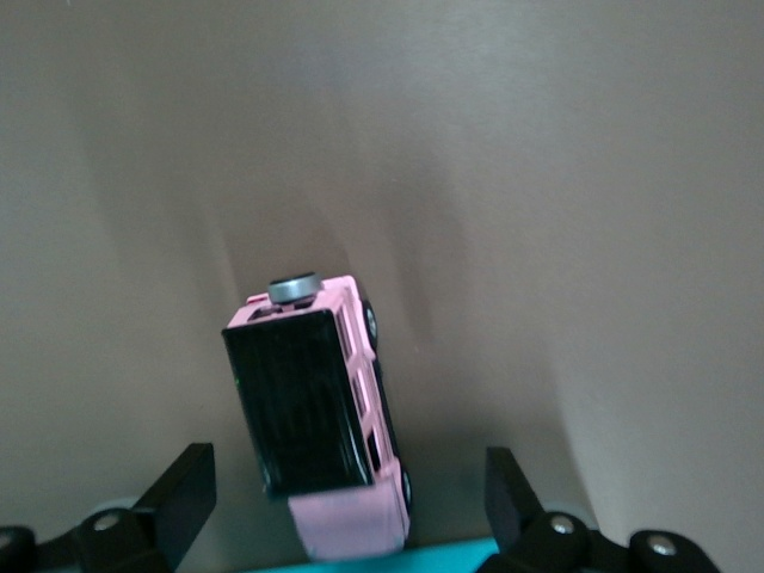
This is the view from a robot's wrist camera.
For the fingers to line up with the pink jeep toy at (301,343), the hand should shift 16 millimeters to the left.
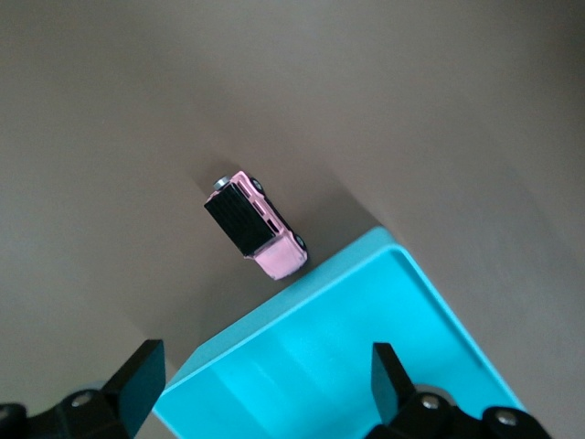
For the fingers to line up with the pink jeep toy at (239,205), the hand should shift 44 millimeters to the left.
